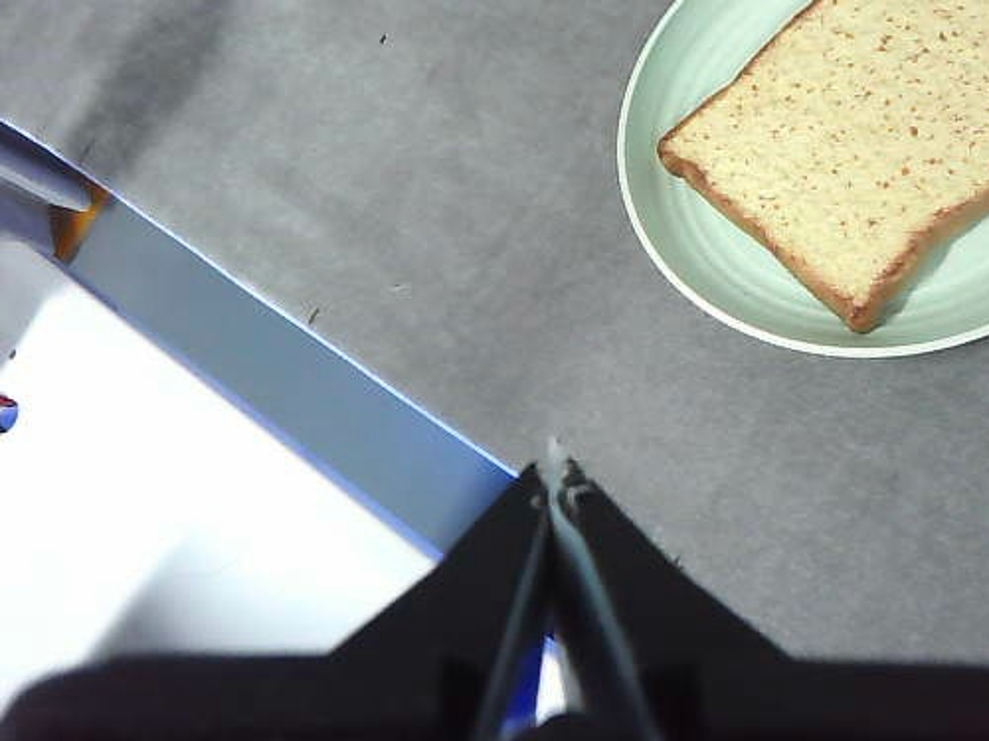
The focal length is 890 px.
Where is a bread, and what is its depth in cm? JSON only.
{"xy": [914, 93], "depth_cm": 34.0}
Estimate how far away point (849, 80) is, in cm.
35.2
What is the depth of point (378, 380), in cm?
41.8
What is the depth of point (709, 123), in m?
0.368
